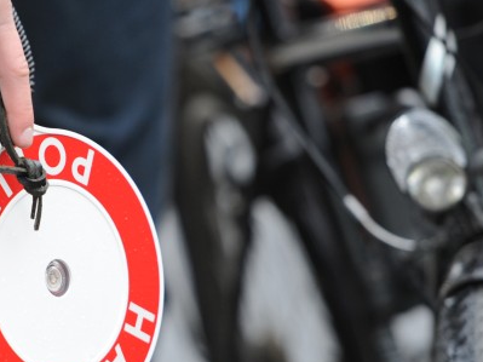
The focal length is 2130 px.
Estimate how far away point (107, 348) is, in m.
1.141
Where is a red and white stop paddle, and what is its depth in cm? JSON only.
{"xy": [52, 271], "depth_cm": 113.5}
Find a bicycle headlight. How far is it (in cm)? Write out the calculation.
Location: (426, 160)
Edges: (406, 111), (448, 208)
Size in the image = sqrt((448 - 406)**2 + (208 - 111)**2) = 106 px
True size ~ 6.7 cm
Distance = focal length * true size / size in the image = 2130 * 6.7 / 106 = 134.6 cm
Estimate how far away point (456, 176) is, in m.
1.349
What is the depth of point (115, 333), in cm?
114.5
